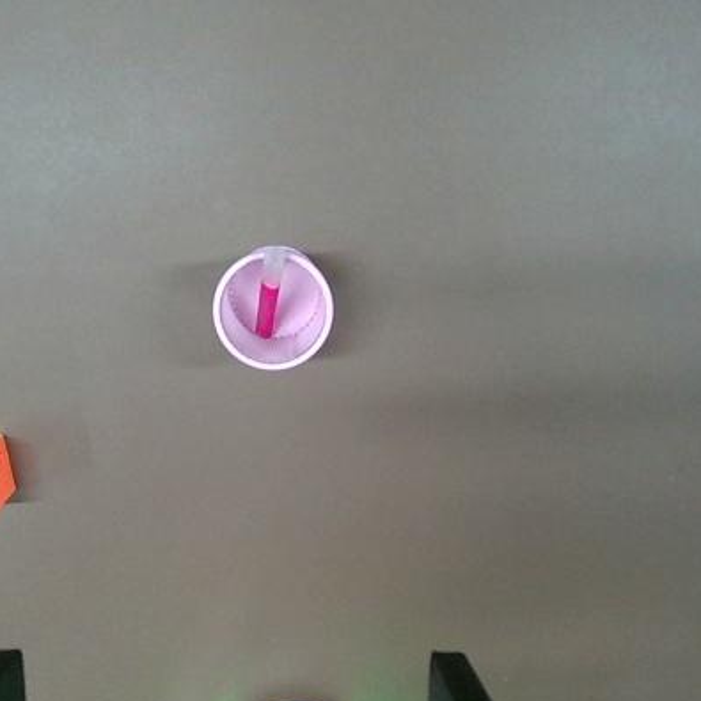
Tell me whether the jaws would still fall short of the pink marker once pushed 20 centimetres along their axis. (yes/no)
yes

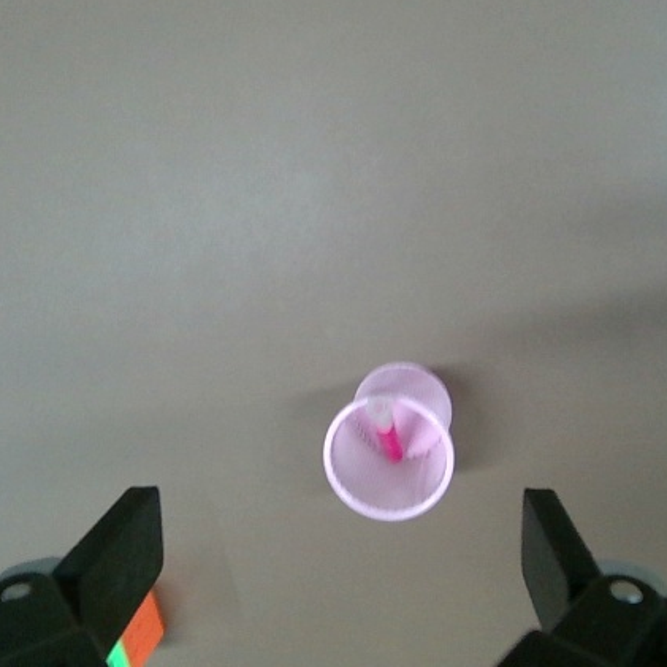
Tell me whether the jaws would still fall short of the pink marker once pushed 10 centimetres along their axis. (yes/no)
yes

